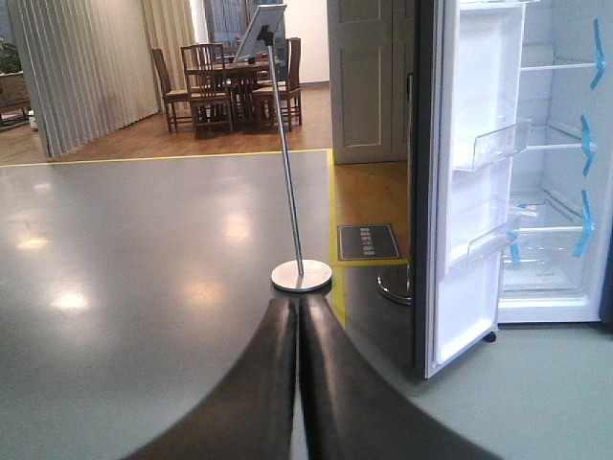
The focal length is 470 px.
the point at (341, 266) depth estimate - 219.3 centimetres
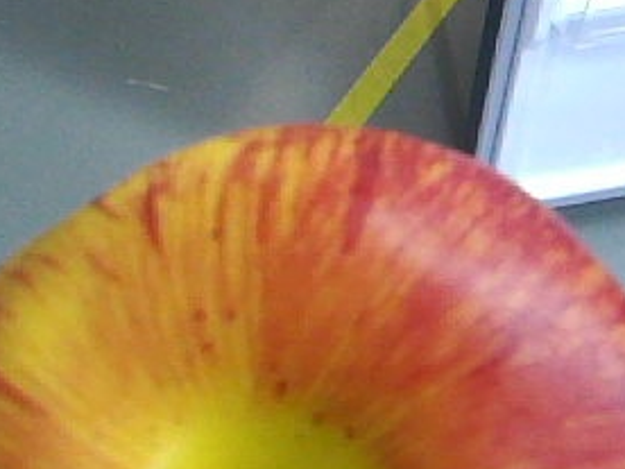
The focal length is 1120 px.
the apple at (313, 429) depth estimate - 8.8 centimetres
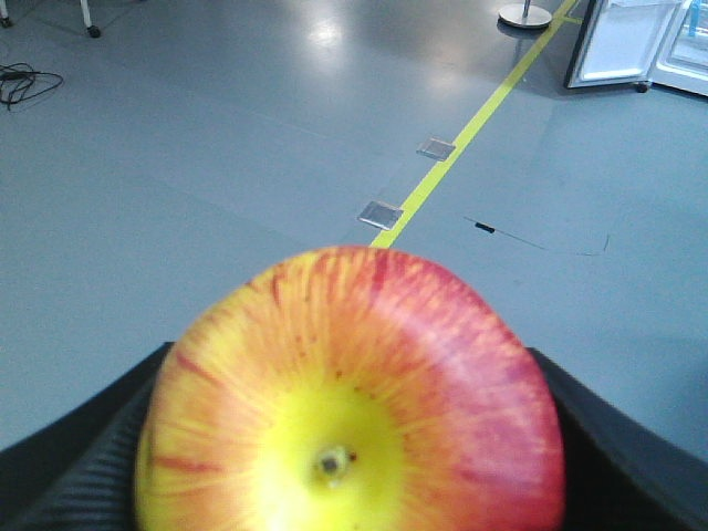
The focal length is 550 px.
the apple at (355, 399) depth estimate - 8.8 centimetres
